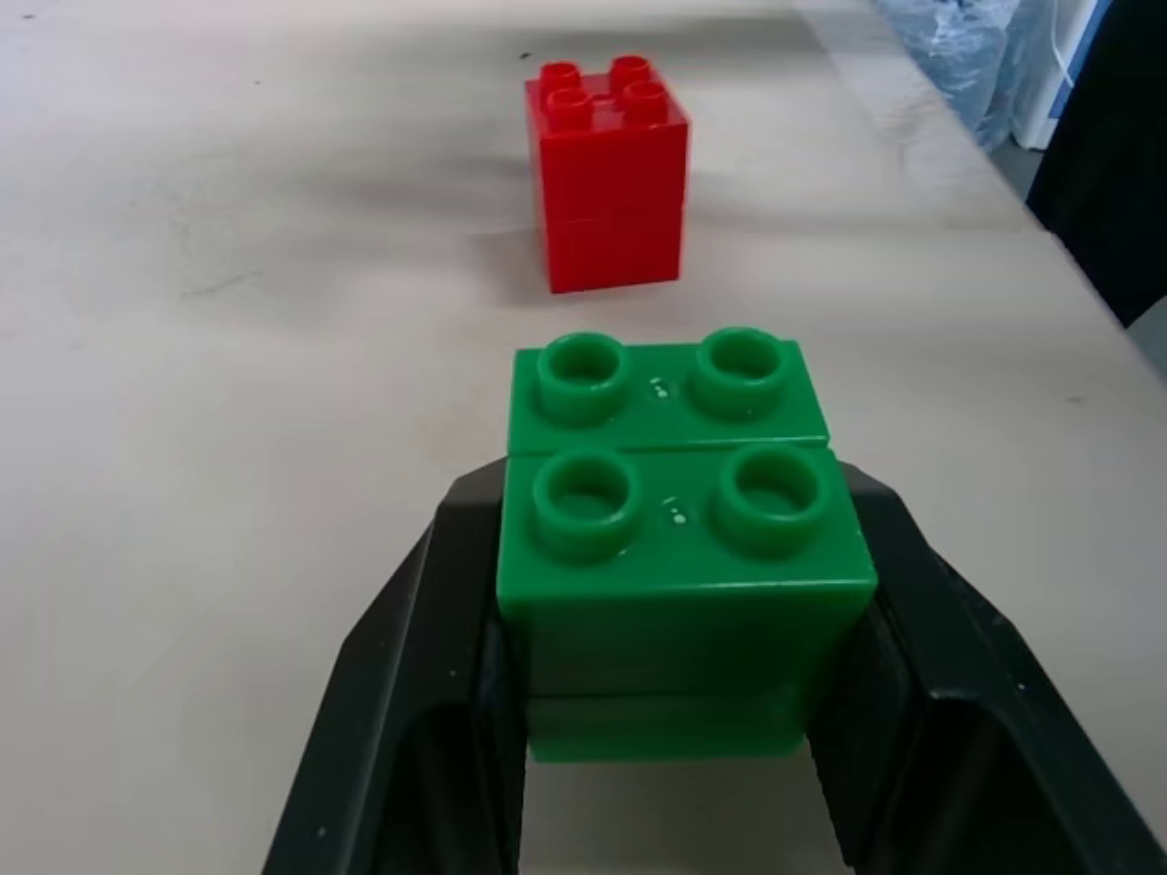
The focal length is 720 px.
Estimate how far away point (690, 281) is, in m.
0.166
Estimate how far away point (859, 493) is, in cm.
8.0
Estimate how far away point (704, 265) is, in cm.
17.0
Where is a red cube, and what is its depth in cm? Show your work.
Pixel: (609, 170)
Edge pixels: (603, 74), (626, 285)
Span in the image = sqrt((626 - 603)^2 + (285 - 74)^2) = 212 px
True span: about 4.6 cm
Depth = focal length * true span / span in the image = 720 * 4.6 / 212 = 15.6 cm
